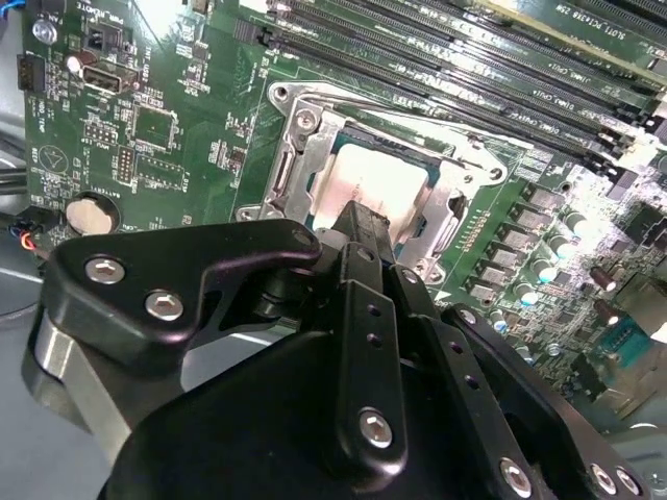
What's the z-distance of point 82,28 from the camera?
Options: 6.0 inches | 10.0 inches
6.0 inches
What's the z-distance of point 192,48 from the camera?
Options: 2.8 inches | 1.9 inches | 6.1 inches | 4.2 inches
6.1 inches
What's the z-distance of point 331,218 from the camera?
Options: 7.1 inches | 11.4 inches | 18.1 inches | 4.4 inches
7.1 inches
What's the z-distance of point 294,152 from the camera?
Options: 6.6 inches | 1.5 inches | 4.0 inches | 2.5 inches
6.6 inches
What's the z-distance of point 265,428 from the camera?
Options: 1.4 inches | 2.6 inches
2.6 inches
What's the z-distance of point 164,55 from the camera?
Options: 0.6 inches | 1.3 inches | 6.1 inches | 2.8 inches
6.1 inches
